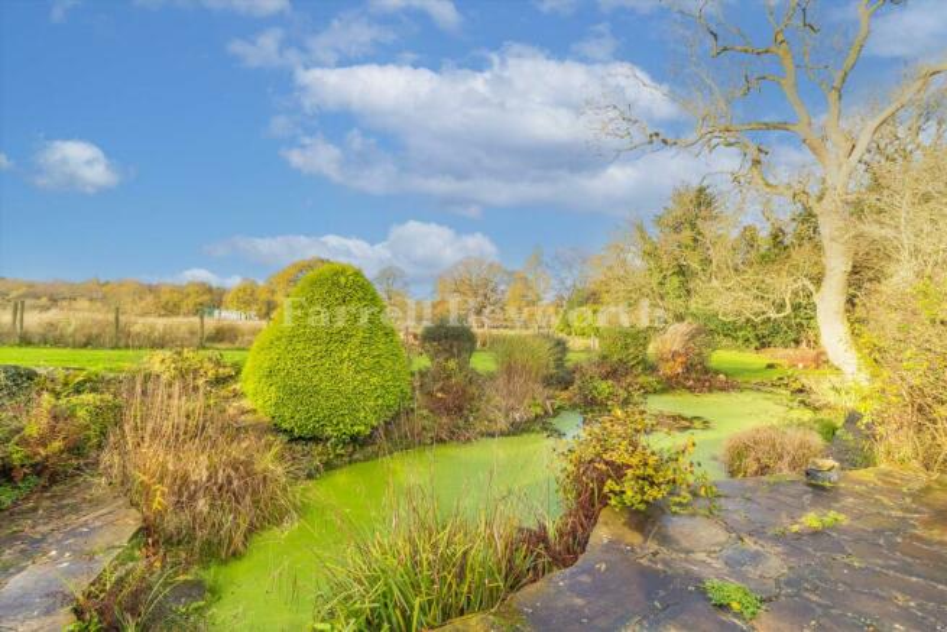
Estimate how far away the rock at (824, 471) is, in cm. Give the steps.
Opposite edges: (804, 473), (840, 473)
Physical size ≈ 28.5 cm
Size in the image = 840 − 804 = 36 px
Focal length ≈ 570 px
Depth = focal length × physical size ÷ size in the image = 570 × 28.5 ÷ 36 = 451.2 cm
